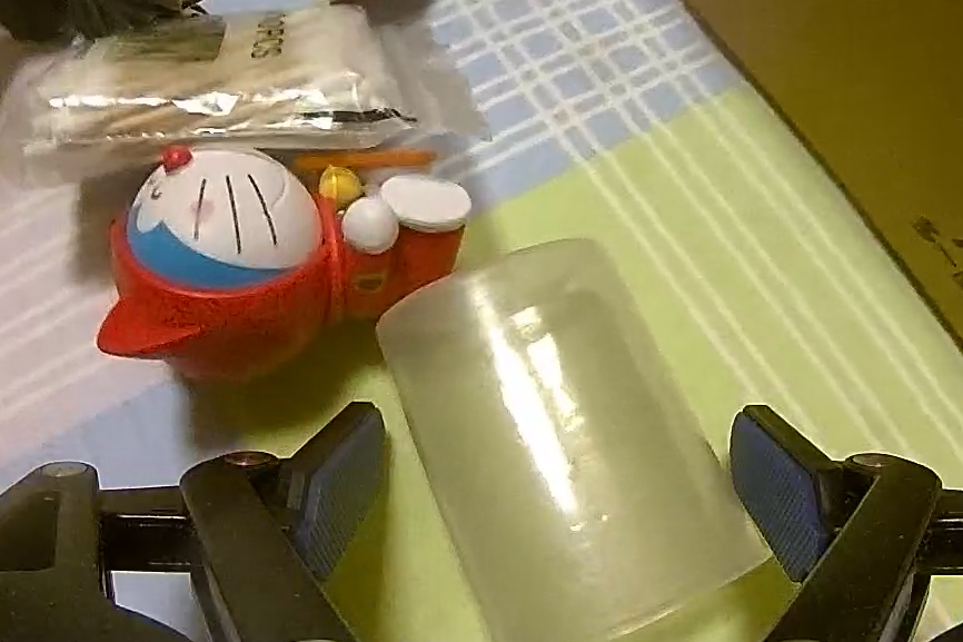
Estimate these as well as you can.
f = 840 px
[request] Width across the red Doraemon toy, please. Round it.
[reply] about 3 centimetres
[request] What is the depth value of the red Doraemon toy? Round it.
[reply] about 13 centimetres
